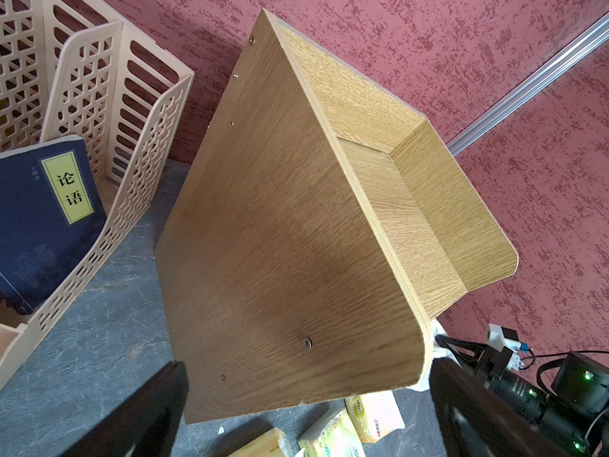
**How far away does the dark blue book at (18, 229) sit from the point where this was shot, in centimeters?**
roughly 28.7 centimeters

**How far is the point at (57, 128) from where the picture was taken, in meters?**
roughly 0.285 meters

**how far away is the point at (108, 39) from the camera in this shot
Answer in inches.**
roughly 11.3 inches

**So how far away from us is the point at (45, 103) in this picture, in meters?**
roughly 0.367 meters

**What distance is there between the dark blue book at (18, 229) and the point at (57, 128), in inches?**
roughly 4.4 inches

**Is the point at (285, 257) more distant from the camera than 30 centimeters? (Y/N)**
N

